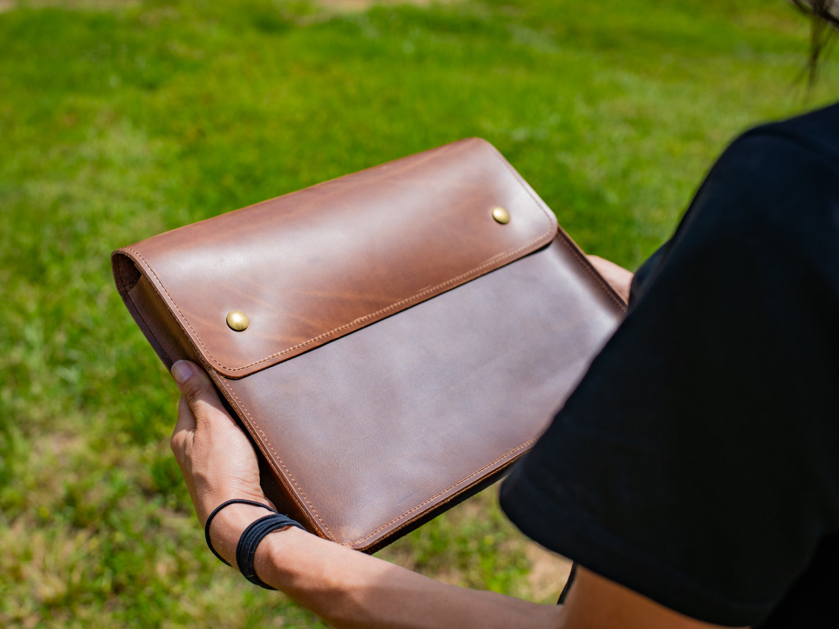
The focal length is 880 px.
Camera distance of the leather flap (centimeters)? Roughly 67.3 centimeters
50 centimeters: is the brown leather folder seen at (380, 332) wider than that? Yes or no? No
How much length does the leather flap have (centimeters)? Roughly 32.8 centimeters
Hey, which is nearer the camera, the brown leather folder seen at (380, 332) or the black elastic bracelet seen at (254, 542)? The black elastic bracelet
